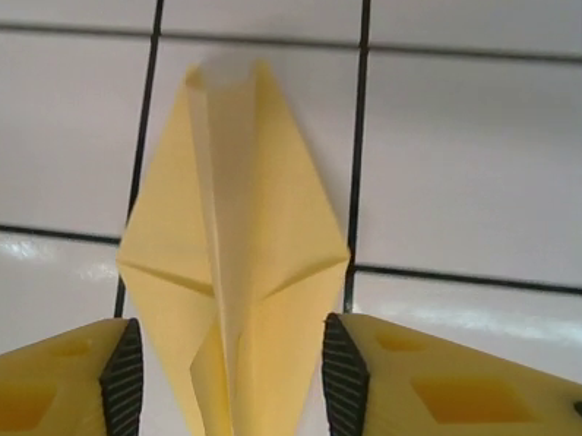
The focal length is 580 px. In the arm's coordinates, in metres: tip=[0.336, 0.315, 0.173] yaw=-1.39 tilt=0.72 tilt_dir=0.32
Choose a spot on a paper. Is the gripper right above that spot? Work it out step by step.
Paper: at (231, 258)
Spot straight below the gripper: (279, 304)
Gap right in the image ≈ -0.019 m
Gap up in the image ≈ 0.020 m
Image right, in the arm's axes = (cos(yaw), sin(yaw)) = (cos(-1.39), sin(-1.39)) = (0.180, -0.984)
Image up, in the arm's axes = (-sin(yaw), cos(yaw)) = (0.984, 0.180)
Move = gap right × image right + gap up × image up = -0.019 × (0.180, -0.984) + 0.020 × (0.984, 0.180) = (0.016, 0.022) m
New position = tip + move = (0.336, 0.315) + (0.016, 0.022) = (0.352, 0.337) m
Distance to move = √(0.016² + 0.022²) = 0.027 m
Lined up (within 0.02 m)? 0.027 ≥ 0.02, so no
